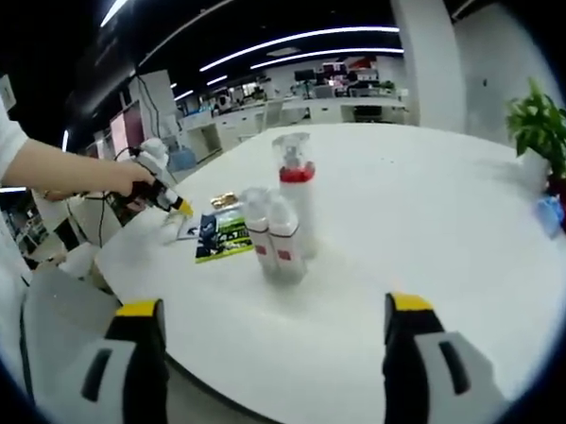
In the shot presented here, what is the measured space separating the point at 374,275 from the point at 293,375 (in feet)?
0.515

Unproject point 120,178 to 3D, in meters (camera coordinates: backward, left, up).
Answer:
(-0.258, 0.284, 0.060)

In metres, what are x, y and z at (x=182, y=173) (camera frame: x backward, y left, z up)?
(-3.188, 1.789, 0.697)

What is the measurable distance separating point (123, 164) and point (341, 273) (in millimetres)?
399

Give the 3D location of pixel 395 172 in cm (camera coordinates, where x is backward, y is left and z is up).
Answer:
(-44.3, -28.9, 10.0)

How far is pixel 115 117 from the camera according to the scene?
573 millimetres

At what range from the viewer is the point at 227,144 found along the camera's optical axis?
9.376ft

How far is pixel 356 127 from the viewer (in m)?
0.877

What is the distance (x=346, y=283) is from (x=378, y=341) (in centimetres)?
8.8

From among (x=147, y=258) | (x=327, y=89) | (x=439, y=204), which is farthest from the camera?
(x=327, y=89)

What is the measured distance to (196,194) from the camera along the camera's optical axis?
548mm

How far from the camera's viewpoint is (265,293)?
0.241 metres

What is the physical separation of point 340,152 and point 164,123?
159.52 inches

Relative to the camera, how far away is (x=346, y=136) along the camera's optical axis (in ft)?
2.524

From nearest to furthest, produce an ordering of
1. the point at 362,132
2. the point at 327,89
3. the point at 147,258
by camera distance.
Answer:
the point at 147,258, the point at 362,132, the point at 327,89

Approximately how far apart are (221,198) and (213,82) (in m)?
5.532

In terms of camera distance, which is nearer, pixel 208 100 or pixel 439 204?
pixel 439 204

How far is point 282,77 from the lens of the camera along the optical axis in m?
4.825

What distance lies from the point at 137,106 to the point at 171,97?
14.609ft

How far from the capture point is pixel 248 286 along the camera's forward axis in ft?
0.832

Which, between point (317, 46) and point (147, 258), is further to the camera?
point (317, 46)

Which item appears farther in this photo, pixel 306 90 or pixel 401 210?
pixel 306 90

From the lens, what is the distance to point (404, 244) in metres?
0.257
